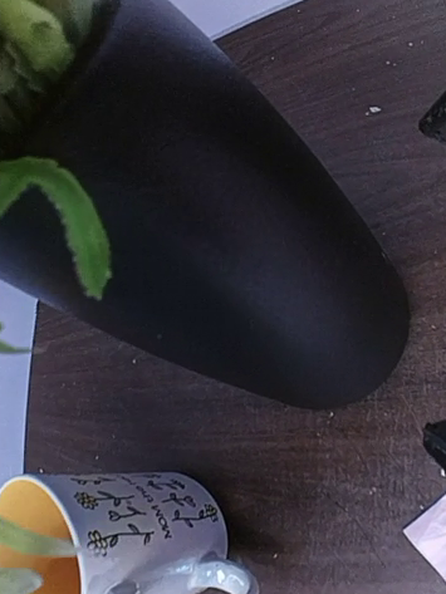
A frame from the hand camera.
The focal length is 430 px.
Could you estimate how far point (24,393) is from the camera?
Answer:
411 mm
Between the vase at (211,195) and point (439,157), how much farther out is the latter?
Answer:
143 mm
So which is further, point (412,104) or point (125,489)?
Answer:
Point (412,104)
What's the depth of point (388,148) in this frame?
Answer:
255 mm
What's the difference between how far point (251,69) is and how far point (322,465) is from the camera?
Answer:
126 mm
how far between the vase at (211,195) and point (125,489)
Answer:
172 mm
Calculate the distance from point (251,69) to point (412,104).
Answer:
161 mm
